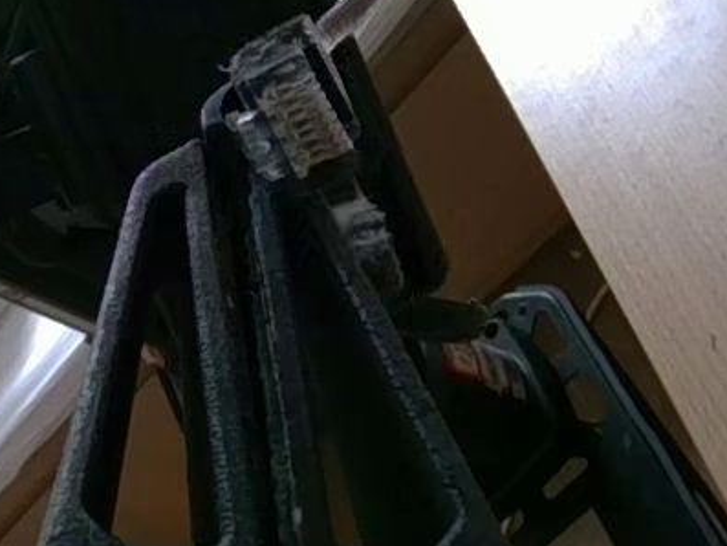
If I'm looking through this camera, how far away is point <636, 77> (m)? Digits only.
0.577

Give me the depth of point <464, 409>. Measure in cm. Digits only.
60.1

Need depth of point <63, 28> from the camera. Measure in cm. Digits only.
20.3

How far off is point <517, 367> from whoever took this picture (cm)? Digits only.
64.2

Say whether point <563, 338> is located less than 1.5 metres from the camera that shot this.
Yes

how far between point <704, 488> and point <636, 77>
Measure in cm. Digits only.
19.2

